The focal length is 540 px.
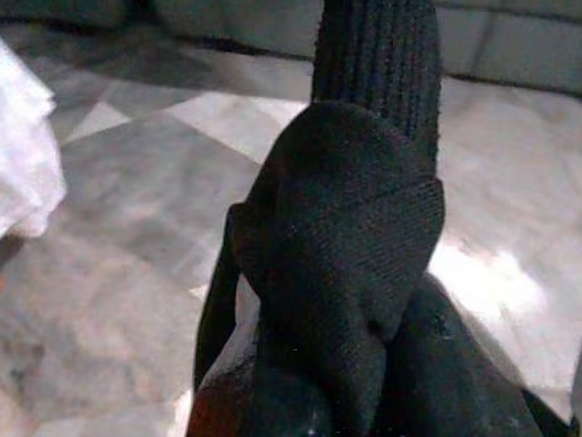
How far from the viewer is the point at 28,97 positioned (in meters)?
0.869

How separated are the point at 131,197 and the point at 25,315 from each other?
0.936ft

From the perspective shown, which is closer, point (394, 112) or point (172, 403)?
point (394, 112)

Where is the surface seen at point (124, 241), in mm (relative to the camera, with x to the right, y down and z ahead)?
(-307, 44, 995)

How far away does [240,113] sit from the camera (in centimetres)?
118.2

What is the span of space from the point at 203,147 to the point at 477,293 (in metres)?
0.613

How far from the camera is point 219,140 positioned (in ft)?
3.727

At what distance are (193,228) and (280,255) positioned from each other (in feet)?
3.165

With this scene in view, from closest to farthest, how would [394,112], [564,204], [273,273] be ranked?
[273,273]
[394,112]
[564,204]

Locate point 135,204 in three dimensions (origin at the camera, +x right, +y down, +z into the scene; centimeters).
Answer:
(-30.0, -2.6, 104.2)

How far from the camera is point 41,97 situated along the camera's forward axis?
0.887 metres

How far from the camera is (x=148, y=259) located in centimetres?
97.4

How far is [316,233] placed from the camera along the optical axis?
0.061 meters

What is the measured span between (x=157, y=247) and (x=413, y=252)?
3.140 ft

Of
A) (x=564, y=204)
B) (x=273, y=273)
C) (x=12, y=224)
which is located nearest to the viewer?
(x=273, y=273)

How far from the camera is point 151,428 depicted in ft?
2.641

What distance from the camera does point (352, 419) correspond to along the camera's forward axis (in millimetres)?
58

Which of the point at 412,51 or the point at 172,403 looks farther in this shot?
the point at 172,403

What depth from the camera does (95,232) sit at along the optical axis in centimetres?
100.7

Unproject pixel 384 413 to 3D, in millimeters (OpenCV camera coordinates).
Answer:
(11, 22, 59)

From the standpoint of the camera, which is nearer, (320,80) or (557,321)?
(320,80)

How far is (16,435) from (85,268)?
0.958ft
